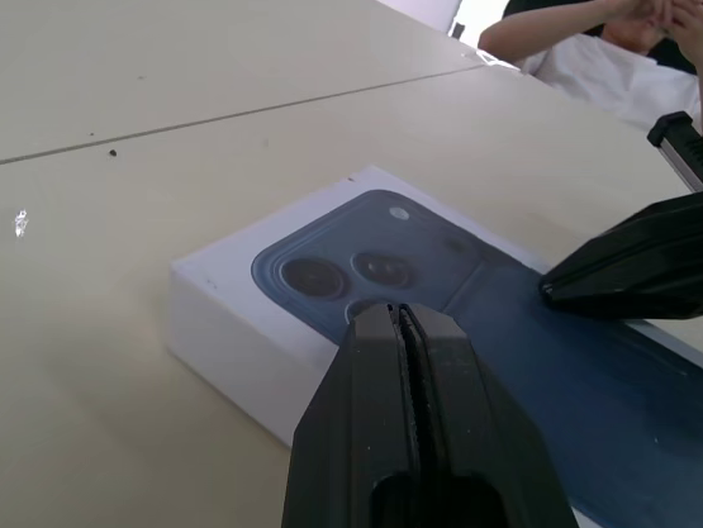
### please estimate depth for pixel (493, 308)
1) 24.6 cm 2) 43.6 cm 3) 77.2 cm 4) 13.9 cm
4)

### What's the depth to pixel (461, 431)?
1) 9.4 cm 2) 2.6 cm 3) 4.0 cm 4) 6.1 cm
4)

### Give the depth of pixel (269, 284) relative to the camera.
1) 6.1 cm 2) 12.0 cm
2)

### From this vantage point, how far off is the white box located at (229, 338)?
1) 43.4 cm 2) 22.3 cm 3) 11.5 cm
3)

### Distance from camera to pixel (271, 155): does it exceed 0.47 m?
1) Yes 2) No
2)

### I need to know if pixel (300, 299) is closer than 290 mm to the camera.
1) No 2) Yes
2)

